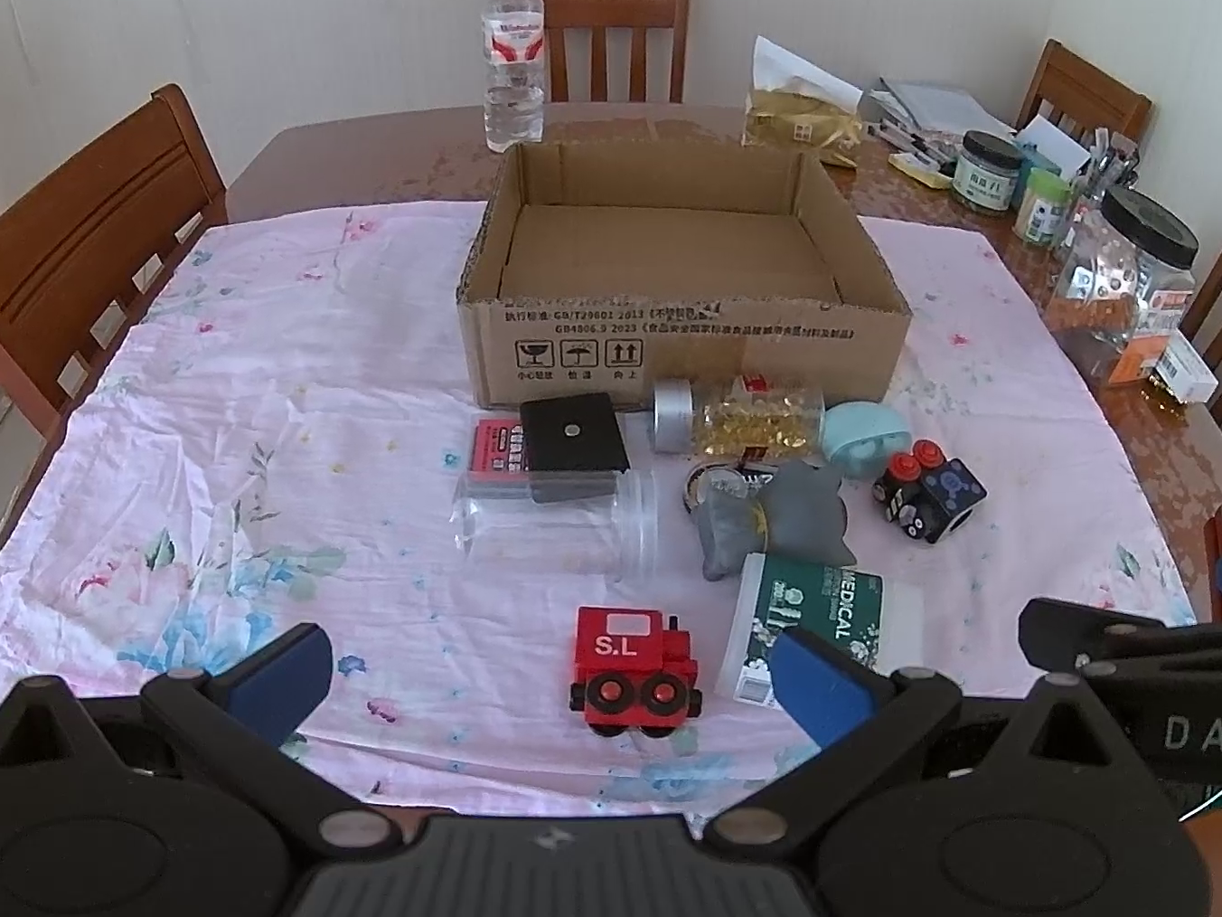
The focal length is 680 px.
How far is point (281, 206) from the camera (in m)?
0.61
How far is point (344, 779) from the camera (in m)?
0.25
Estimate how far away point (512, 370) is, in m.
0.37
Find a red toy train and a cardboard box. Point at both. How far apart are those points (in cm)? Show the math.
Red toy train: at (633, 657), depth ≈ 26.4 cm
Cardboard box: at (623, 265), depth ≈ 47.7 cm
Offset across the image ≈ 22.6 cm
Depth offset = 47.7 - 26.4 = 21.3 cm
Distance = √(offset across the image² + depth offset²) = √(22.6² + 21.3²) = 31.1 cm
